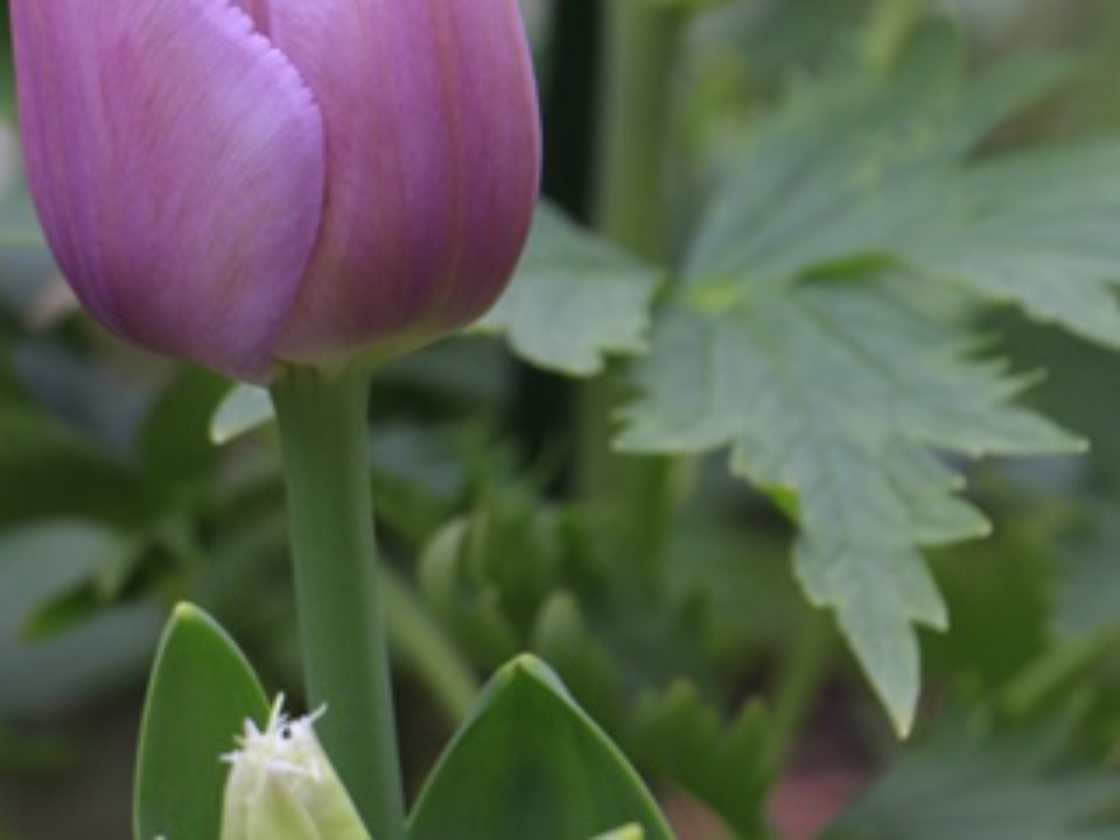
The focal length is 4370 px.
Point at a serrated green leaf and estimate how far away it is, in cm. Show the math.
Location: (880, 337)
Edges: (810, 596), (950, 50)
Span in the image = √((950 − 810)² + (596 − 50)²) = 564 px
Real span ≈ 7.3 cm
Distance from the camera = focal length × real span ÷ span in the image = 4370 × 7.3 ÷ 564 = 56.6 cm
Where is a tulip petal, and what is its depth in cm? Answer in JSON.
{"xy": [397, 64], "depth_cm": 41.0}
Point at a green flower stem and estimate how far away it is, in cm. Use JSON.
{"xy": [341, 589], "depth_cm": 43.7}
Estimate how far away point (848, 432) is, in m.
0.538
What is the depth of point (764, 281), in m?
0.585
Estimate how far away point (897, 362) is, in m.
0.554
